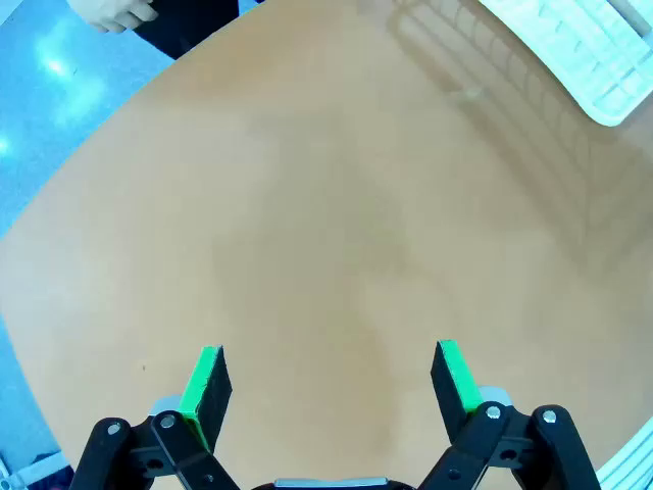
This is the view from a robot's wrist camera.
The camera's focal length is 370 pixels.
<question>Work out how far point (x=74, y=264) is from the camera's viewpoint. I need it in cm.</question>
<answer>31.7 centimetres</answer>
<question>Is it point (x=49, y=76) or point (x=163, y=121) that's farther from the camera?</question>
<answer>point (x=49, y=76)</answer>
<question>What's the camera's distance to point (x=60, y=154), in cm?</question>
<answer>117.2 centimetres</answer>
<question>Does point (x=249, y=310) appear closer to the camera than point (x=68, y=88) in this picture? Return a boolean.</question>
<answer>true</answer>
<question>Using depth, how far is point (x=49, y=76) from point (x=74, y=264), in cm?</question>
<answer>160.4 centimetres</answer>
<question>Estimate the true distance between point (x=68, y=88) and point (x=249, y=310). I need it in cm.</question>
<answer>157.4 centimetres</answer>
